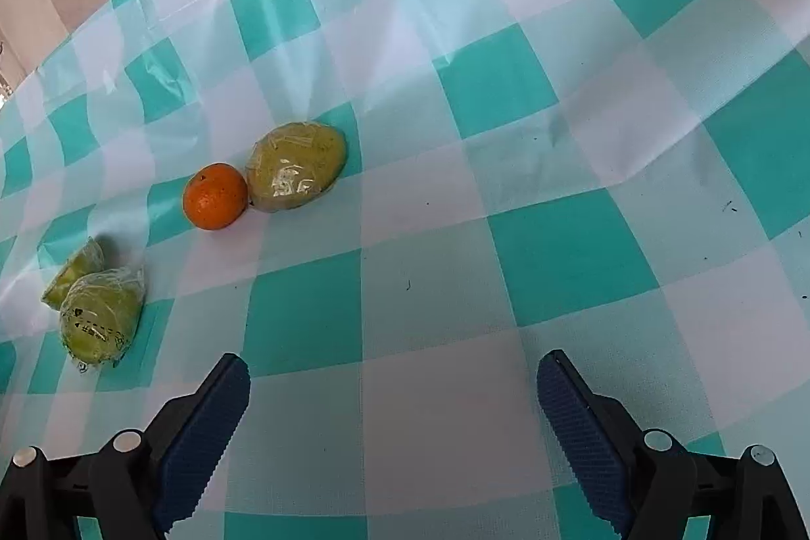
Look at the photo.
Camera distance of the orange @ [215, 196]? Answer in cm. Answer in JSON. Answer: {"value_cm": 21.3}
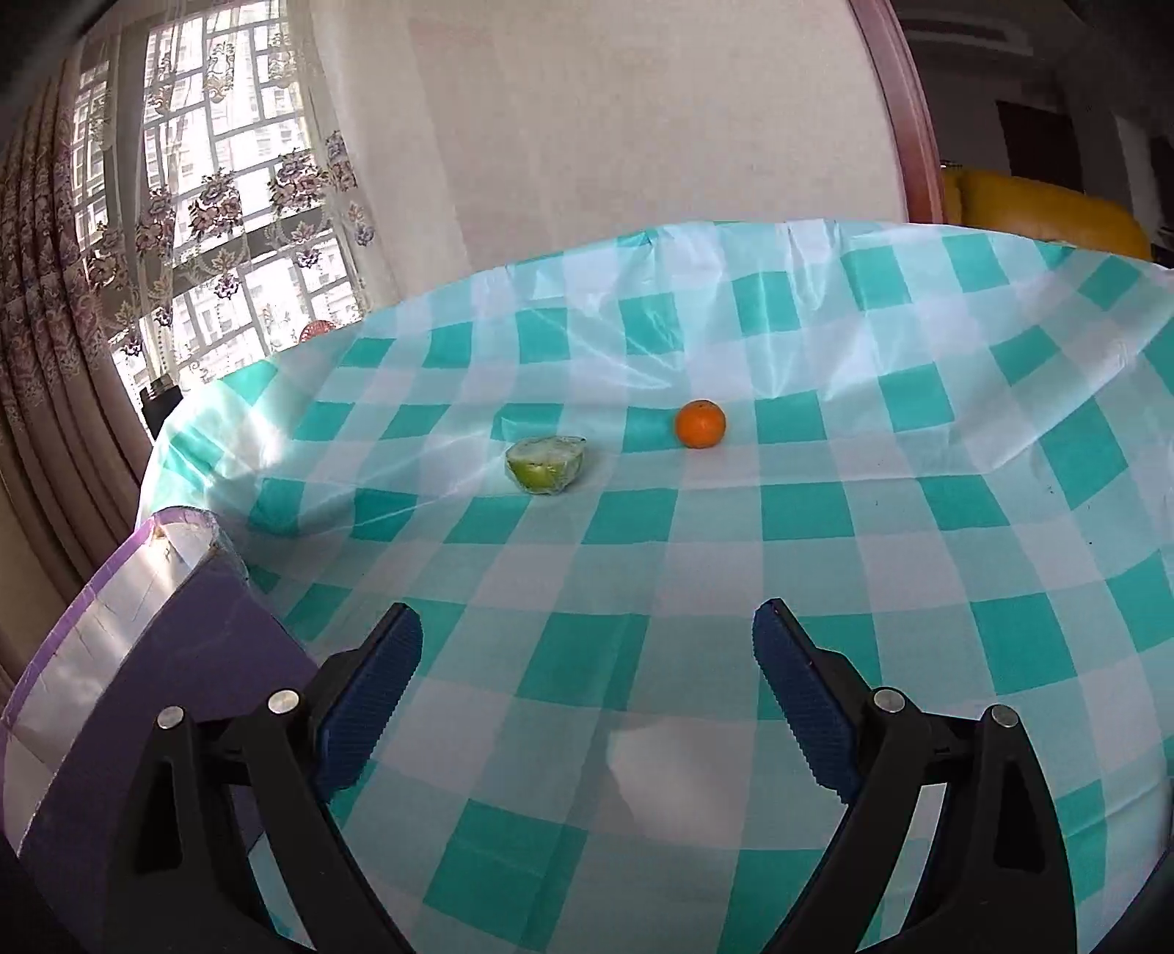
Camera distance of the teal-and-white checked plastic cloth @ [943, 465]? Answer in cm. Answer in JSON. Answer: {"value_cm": 24.8}
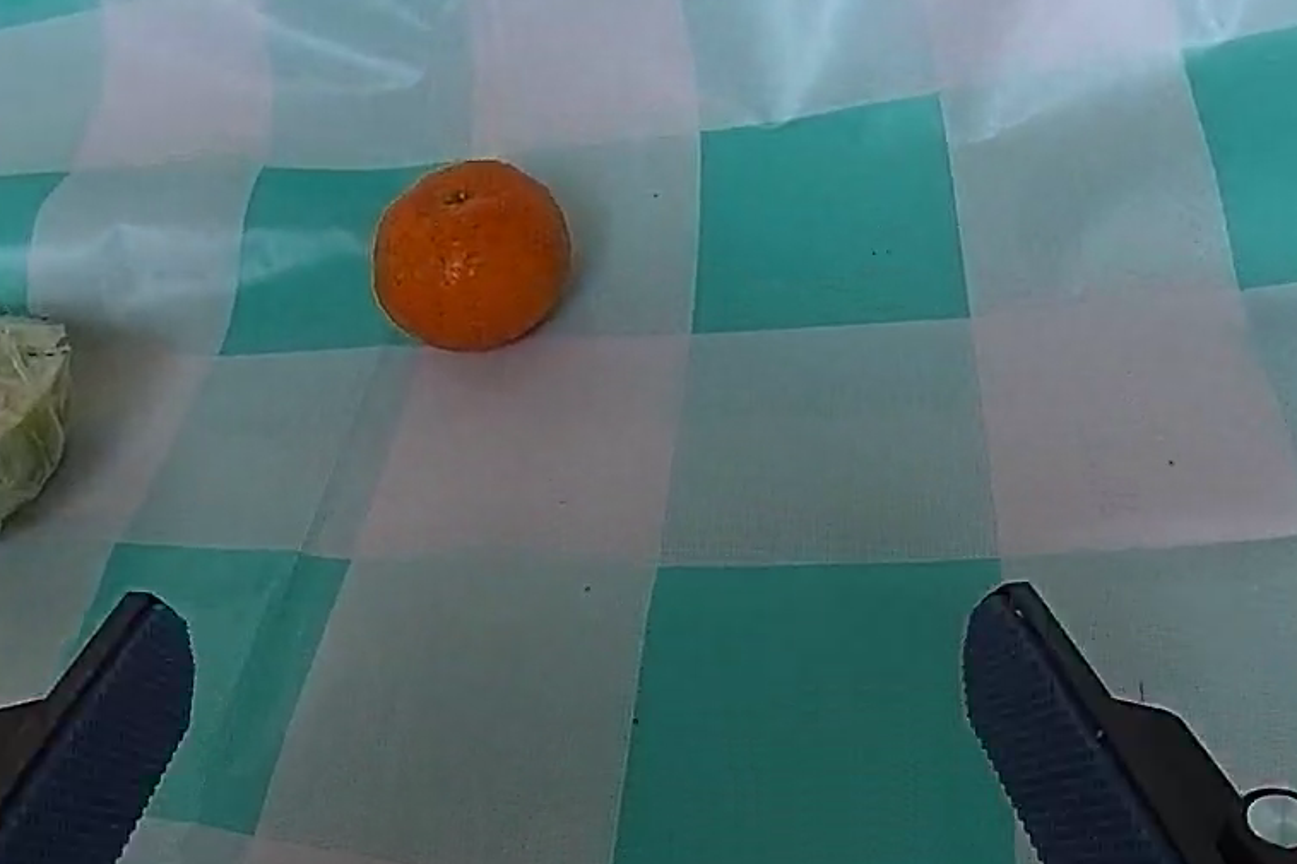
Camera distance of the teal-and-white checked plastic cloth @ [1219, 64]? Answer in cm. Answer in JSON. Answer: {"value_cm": 19.2}
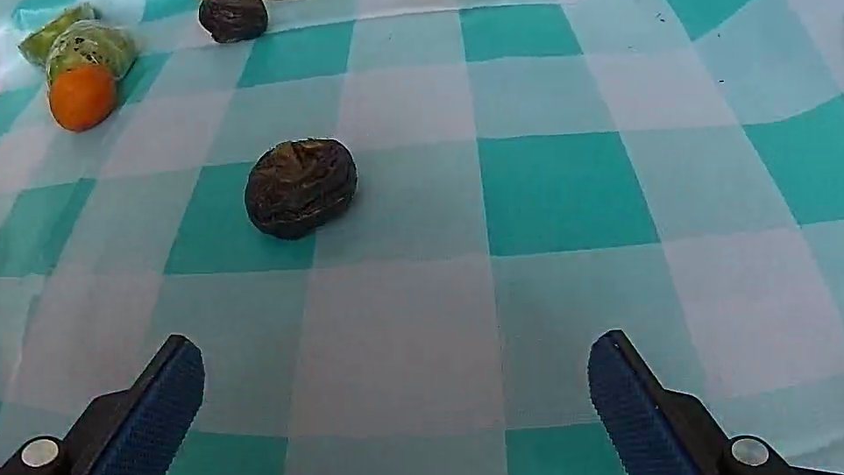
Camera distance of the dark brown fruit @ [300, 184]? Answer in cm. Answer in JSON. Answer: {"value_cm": 17.2}
